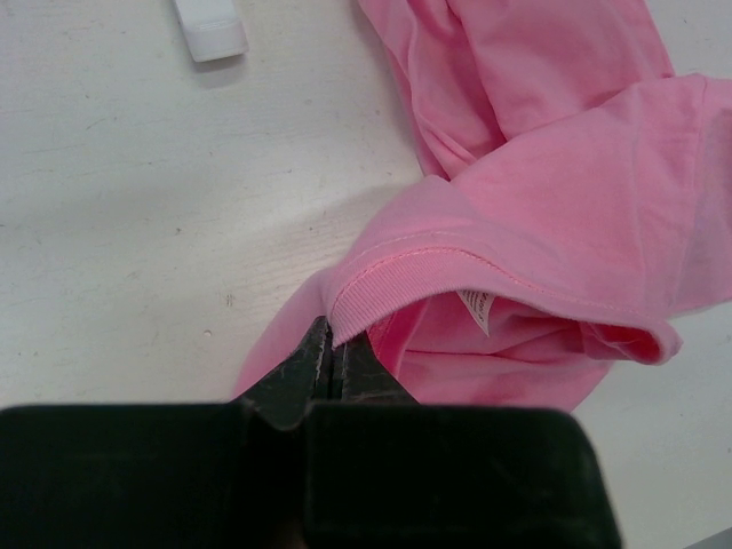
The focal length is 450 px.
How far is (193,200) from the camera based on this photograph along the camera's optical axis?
23.8cm

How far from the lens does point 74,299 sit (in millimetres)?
219

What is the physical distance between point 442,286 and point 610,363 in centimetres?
17.3

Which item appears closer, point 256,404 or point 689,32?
point 256,404

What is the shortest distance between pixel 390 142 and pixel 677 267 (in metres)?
0.18

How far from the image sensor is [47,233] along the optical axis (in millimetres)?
222

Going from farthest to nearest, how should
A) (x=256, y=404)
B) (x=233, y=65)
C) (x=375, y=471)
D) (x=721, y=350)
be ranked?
(x=721, y=350)
(x=233, y=65)
(x=256, y=404)
(x=375, y=471)

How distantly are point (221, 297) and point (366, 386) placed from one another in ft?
0.53

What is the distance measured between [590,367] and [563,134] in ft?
0.42

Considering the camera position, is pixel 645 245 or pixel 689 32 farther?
pixel 689 32

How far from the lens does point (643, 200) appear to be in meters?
0.24

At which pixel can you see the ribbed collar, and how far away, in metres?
(378, 295), 0.130 metres

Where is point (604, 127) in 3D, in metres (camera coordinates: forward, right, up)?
(0.238, 0.133, 0.081)

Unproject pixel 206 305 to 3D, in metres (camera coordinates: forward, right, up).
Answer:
(0.230, -0.078, -0.014)

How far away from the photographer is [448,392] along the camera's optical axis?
23.4 centimetres

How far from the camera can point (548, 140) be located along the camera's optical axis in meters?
0.23

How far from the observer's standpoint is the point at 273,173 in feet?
0.81

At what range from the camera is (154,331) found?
224mm
